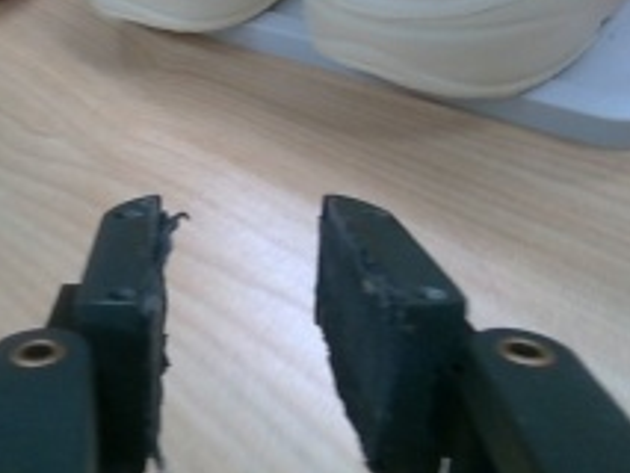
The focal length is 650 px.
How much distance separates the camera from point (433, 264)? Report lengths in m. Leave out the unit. 0.085
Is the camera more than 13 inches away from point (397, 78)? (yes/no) no
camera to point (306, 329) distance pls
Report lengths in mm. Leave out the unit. 183
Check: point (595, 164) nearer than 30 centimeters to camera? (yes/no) yes
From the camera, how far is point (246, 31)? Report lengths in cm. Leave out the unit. 23.7
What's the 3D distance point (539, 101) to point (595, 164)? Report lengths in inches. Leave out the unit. 0.9
